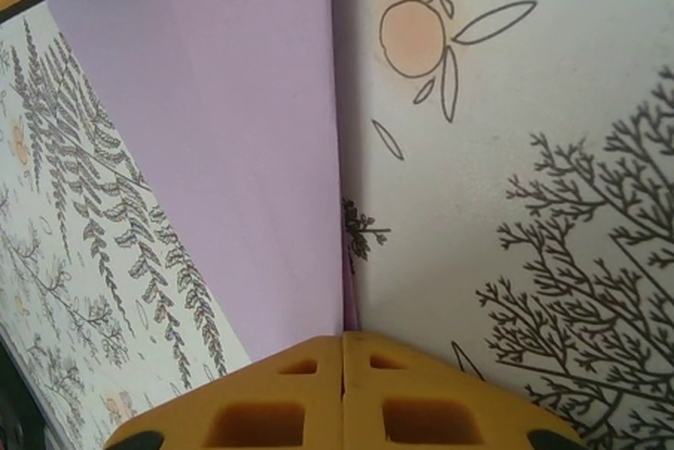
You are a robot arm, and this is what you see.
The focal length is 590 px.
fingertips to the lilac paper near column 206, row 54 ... 2 inches
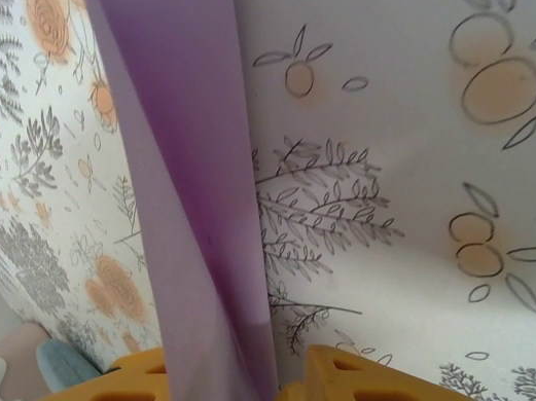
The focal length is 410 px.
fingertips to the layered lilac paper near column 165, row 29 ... 3 inches
